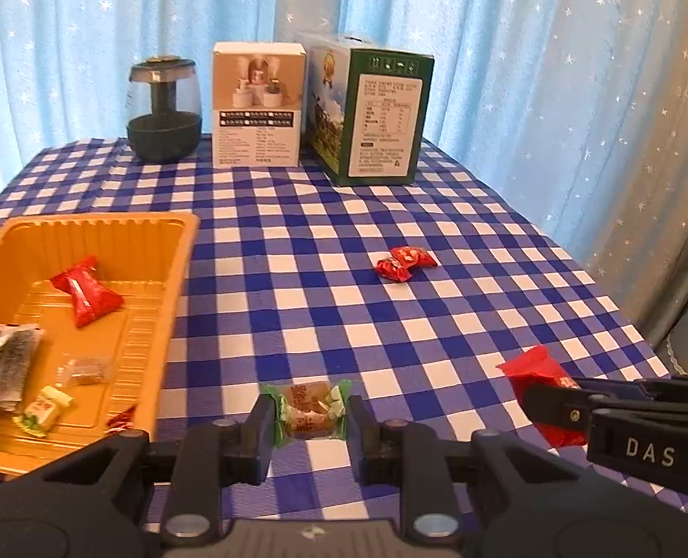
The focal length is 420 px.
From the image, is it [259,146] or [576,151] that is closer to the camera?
[259,146]

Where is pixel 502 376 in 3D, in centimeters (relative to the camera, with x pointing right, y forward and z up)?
(14.2, 35.2, -8.5)

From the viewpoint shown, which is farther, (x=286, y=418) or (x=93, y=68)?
(x=93, y=68)

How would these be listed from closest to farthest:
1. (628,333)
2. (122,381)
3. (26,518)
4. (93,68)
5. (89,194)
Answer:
1. (26,518)
2. (122,381)
3. (628,333)
4. (89,194)
5. (93,68)

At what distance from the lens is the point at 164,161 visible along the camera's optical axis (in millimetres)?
606

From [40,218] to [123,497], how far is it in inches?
15.57

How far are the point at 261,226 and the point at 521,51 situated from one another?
71.0 centimetres

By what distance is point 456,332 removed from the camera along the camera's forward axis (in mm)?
391

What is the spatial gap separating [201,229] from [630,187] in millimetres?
1149

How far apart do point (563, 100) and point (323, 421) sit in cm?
96.7

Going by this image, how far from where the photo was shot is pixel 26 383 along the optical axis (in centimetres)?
26.3

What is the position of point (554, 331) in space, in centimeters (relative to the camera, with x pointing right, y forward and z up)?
(22.6, 41.1, -5.3)

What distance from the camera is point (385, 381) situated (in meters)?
0.333

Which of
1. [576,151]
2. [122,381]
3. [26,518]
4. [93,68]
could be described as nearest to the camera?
[26,518]

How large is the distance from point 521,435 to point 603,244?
3.553 ft

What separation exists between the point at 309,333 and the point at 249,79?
0.390m

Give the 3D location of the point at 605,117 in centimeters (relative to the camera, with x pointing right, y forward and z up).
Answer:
(64.7, 84.2, 40.3)

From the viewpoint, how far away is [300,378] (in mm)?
322

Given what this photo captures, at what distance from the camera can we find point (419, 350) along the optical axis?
36.6 cm

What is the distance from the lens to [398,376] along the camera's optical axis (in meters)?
0.339

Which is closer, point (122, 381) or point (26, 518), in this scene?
point (26, 518)

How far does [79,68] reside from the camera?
753 millimetres

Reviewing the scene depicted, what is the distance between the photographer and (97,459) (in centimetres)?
7.4
